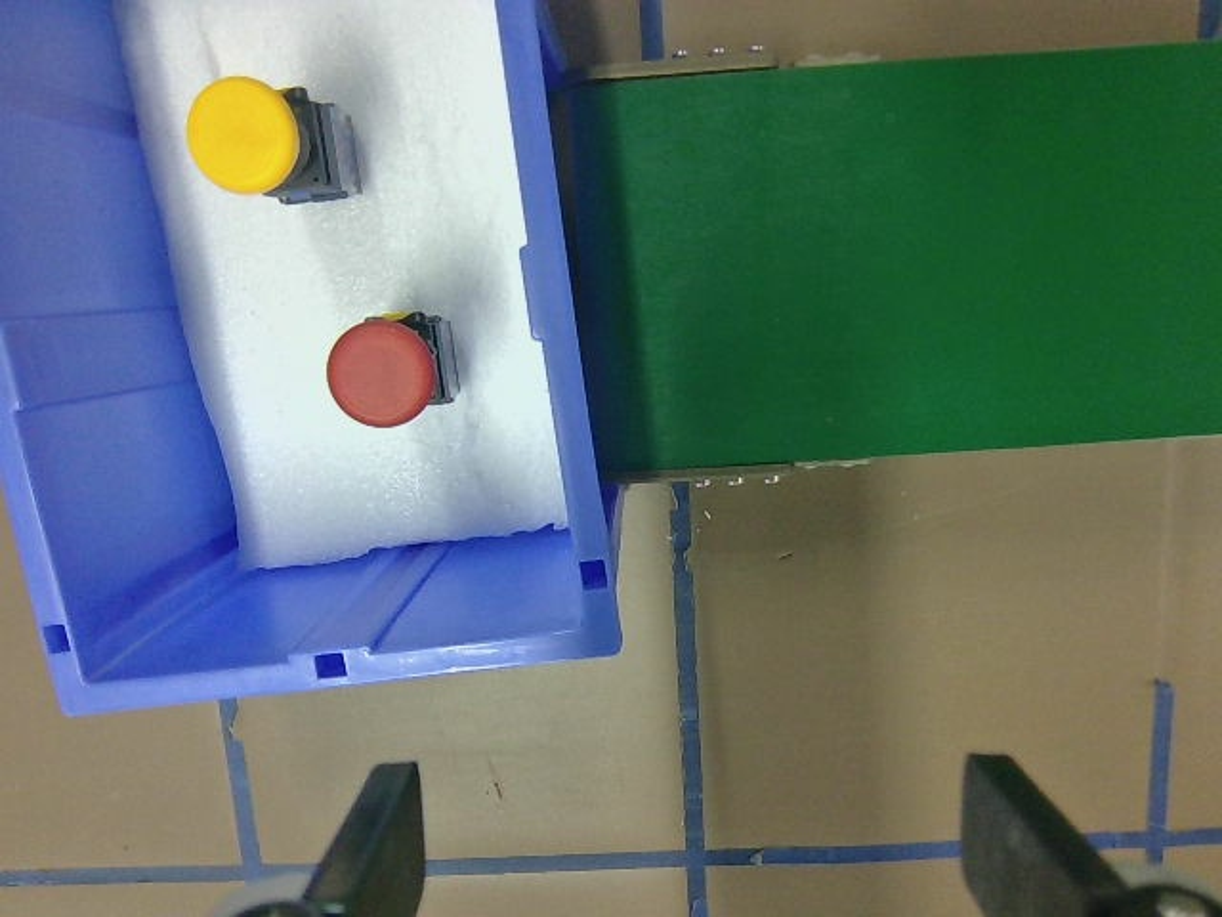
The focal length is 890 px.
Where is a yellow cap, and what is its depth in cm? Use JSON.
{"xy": [243, 138], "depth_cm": 29.9}
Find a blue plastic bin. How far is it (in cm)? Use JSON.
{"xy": [149, 612], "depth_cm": 34.7}
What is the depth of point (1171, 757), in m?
0.450
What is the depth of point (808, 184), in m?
0.333
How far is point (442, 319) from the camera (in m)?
0.370
